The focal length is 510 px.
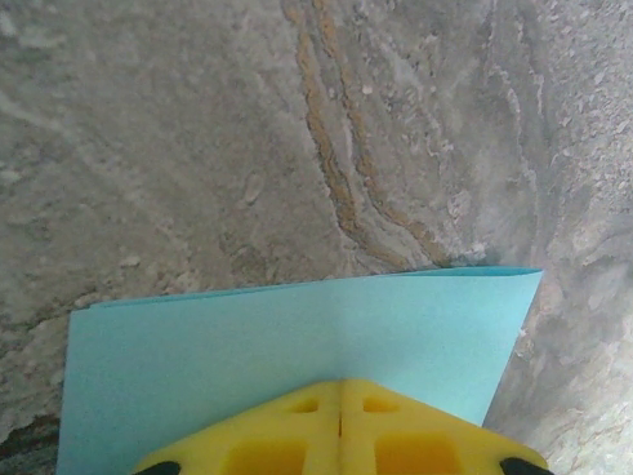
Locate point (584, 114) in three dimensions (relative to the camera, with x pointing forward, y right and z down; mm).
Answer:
(112, 61, -28)

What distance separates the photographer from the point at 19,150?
0.161ft

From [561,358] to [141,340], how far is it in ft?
0.460

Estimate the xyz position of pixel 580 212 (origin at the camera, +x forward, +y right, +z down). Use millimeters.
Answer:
(129, 69, -7)

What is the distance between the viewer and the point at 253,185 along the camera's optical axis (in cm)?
6.7

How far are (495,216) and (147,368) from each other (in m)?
0.074

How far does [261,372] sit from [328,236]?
0.023m

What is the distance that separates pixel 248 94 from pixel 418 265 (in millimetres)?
49

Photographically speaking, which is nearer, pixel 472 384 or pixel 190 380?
pixel 190 380

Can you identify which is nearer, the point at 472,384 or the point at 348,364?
the point at 348,364

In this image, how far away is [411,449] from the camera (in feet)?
0.237

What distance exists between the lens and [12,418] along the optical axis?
5.9 centimetres

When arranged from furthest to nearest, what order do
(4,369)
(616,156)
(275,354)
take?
1. (616,156)
2. (275,354)
3. (4,369)

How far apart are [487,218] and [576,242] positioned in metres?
0.047

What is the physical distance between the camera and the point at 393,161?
8.1cm

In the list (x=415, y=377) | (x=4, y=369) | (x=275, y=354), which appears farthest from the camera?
(x=415, y=377)

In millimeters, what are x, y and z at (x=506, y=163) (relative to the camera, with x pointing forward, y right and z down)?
(100, 38, -15)

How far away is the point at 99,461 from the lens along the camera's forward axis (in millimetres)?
68

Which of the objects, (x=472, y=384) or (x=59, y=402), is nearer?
(x=59, y=402)

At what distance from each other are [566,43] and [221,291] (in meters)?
0.082

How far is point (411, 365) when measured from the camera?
0.103 m

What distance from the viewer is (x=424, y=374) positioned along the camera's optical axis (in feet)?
0.352

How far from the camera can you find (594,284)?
154mm
